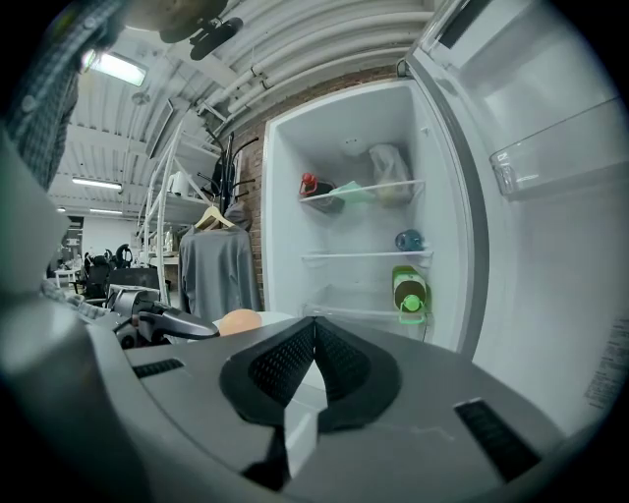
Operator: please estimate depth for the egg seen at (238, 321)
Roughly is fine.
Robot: 7 in.
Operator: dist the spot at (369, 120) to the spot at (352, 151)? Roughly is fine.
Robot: 6 in.
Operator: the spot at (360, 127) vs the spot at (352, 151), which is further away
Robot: The spot at (352, 151).
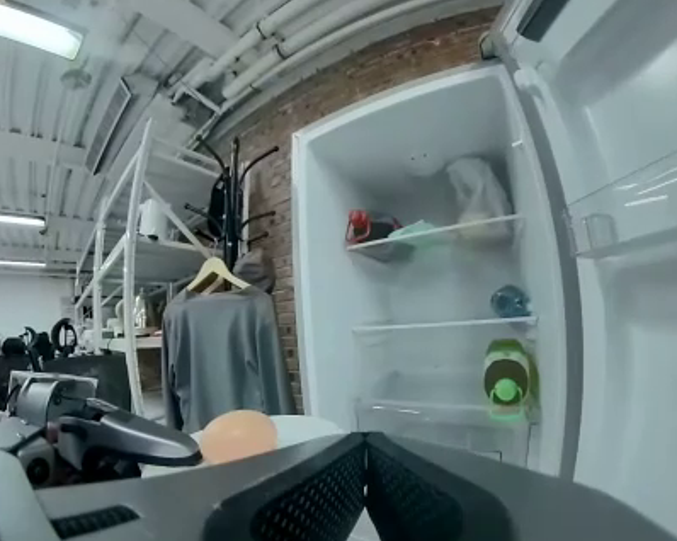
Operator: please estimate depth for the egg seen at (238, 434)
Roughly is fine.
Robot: 6 in.
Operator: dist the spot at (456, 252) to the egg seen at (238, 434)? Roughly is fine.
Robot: 30 in.
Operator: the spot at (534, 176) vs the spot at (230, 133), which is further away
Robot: The spot at (230, 133).
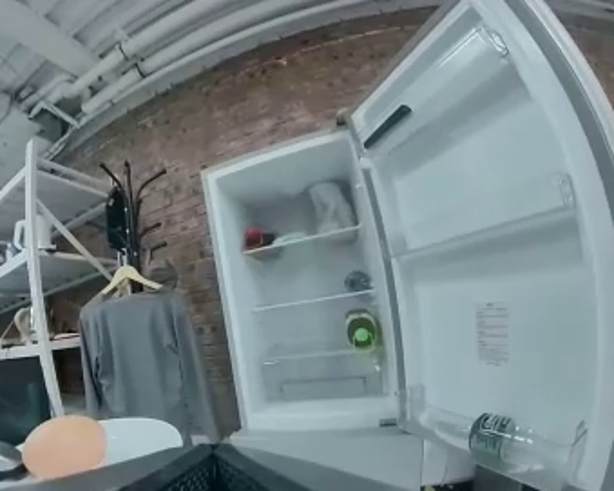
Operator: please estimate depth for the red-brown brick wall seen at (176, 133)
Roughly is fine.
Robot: 60 in.
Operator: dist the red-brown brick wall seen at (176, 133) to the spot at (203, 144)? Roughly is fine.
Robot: 9 in.
